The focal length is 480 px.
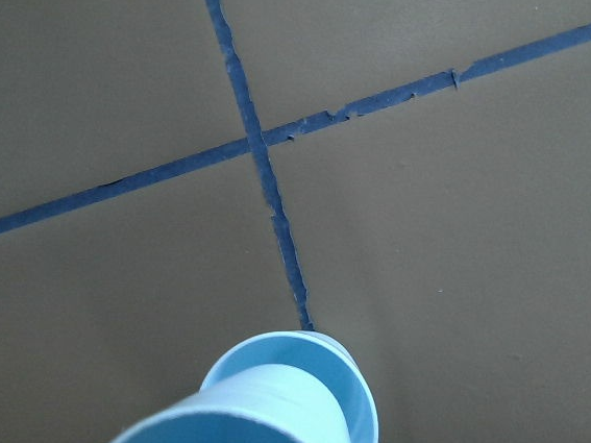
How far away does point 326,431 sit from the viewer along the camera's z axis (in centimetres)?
16.0

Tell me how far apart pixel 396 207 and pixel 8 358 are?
0.856ft

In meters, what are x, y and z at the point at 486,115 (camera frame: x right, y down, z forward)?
(0.113, -0.063, 0.282)

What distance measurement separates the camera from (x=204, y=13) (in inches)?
12.32

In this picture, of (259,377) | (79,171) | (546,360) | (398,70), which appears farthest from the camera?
(79,171)

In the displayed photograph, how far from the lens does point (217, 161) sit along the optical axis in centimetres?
30.3

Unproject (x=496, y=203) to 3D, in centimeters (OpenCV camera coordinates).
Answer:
(11.7, -1.0, 27.6)

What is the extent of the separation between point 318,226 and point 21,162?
0.656ft

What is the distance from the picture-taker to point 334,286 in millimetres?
285

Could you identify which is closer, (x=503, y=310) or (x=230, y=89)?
(x=503, y=310)

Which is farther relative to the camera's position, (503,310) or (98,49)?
(98,49)

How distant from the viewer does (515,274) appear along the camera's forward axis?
271mm

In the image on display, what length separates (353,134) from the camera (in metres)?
0.292

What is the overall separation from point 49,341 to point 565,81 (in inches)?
13.81

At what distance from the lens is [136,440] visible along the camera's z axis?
0.533 ft

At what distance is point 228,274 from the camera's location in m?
0.295

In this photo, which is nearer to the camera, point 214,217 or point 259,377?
point 259,377

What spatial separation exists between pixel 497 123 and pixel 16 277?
1.031ft

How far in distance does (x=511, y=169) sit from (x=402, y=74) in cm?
8.5

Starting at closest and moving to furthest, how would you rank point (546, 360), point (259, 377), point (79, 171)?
point (259, 377)
point (546, 360)
point (79, 171)

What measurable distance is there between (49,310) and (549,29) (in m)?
0.351

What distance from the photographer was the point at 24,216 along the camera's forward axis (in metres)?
0.318

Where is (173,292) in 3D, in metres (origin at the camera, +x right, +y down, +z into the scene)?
(-0.075, 0.044, 0.299)
